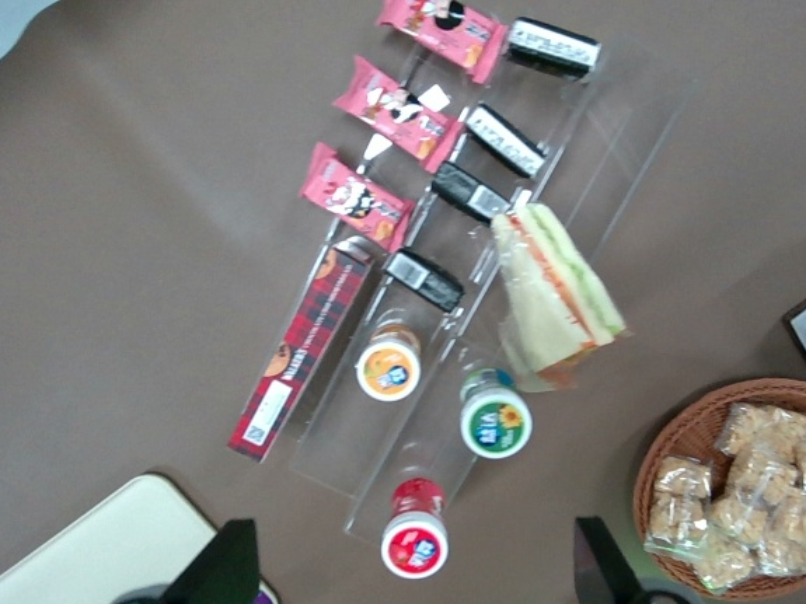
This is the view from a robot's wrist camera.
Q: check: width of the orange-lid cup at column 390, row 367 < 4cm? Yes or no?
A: No
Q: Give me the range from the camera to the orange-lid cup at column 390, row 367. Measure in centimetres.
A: I'd say 47.6cm.
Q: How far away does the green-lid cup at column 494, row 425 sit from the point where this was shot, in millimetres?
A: About 425mm.
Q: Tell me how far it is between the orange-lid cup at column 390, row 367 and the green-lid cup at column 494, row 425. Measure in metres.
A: Around 0.110m.
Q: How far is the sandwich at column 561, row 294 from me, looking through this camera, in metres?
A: 0.409m or so.
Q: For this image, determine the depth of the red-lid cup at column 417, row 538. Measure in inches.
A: Estimated at 17.7in.
